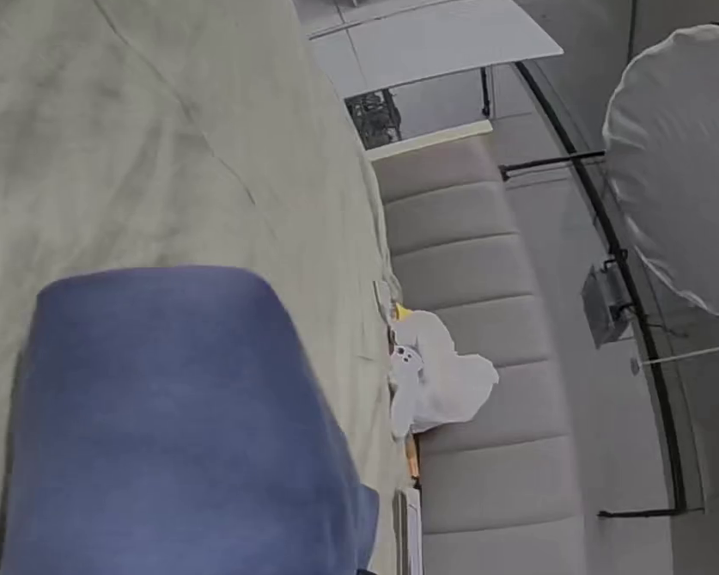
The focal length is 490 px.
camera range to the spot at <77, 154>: 0.138 m
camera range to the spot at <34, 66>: 0.123 m
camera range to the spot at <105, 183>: 0.151 m
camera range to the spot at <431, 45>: 2.907 m
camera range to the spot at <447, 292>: 1.121 m
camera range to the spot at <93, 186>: 0.144 m
